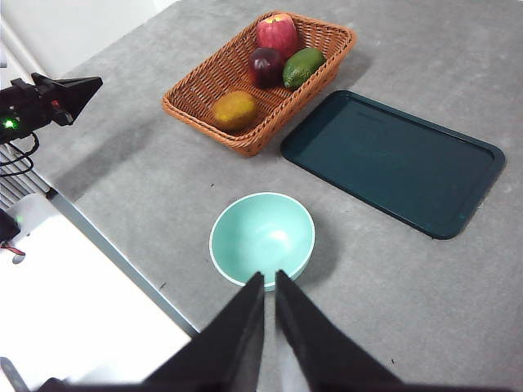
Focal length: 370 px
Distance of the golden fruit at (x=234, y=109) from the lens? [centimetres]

54.1 centimetres

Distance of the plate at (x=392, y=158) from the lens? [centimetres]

50.3 centimetres

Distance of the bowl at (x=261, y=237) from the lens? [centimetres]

46.4 centimetres

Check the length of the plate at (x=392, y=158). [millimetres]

269 millimetres

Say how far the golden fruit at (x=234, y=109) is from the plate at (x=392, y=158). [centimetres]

23.4 centimetres

